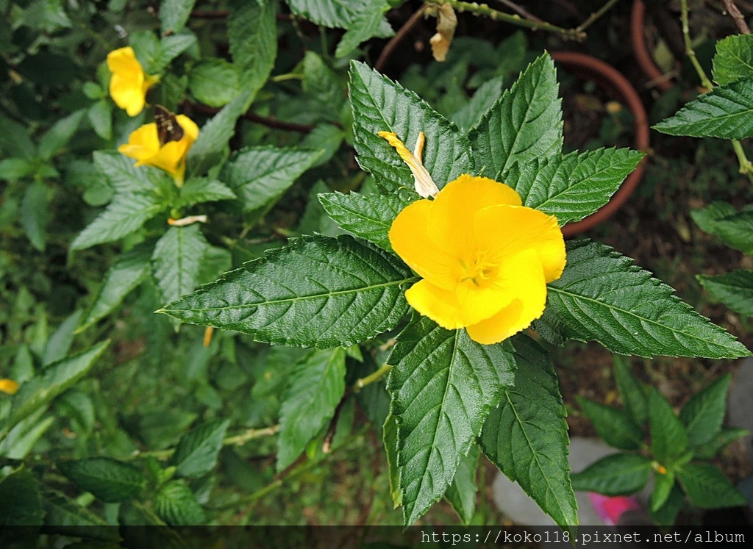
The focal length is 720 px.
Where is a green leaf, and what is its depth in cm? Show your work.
Position in the image: (307, 301)
Opposite edges: (162, 310), (415, 278)
Size in pixels = √((415 - 162)² + (310 - 278)²) = 255 px
Real size ≈ 8.0 cm
Distance = focal length · real size / size in pixels = 720 · 8.0 / 255 = 22.6 cm
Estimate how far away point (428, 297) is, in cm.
20.9
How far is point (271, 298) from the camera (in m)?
0.223
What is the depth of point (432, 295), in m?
0.211
